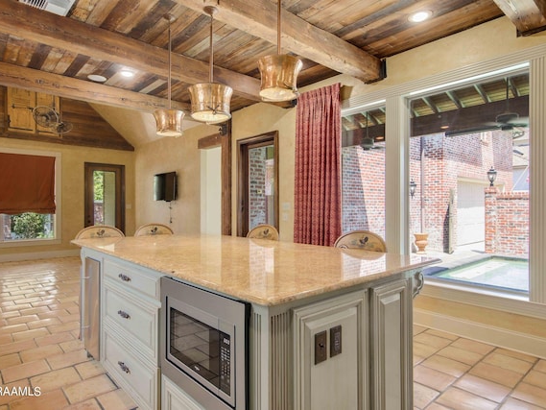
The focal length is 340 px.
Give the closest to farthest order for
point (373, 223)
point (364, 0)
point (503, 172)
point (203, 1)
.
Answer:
point (203, 1) → point (364, 0) → point (503, 172) → point (373, 223)

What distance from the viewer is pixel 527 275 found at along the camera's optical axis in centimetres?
277

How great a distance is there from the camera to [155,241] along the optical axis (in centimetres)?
268

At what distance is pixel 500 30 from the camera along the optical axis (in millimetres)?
2773

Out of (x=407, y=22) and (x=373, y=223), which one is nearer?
(x=407, y=22)

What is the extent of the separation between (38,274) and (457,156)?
6.31 metres

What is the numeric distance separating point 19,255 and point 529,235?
27.2ft

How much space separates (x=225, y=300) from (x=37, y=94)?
25.8ft

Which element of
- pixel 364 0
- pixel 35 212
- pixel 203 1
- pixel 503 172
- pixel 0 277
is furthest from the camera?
pixel 35 212

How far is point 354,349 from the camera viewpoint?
4.60ft

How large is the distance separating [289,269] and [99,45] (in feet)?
8.84

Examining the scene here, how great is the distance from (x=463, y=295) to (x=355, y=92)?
2281 millimetres

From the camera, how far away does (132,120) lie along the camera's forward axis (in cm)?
732

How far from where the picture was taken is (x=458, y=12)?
2.69 metres

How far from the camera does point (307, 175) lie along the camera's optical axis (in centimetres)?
403

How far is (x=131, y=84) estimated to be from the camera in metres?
4.44

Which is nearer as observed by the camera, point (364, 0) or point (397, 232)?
point (364, 0)

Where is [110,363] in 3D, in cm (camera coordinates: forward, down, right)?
(220, 104, -107)

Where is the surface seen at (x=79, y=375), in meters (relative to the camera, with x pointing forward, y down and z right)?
(2.30, 1.18, -1.34)

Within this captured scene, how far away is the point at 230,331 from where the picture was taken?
1.19 metres

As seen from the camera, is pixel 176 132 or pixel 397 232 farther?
pixel 397 232

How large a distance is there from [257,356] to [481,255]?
2890 millimetres

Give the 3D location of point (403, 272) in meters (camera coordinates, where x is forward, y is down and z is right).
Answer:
(1.64, 0.32, 0.62)
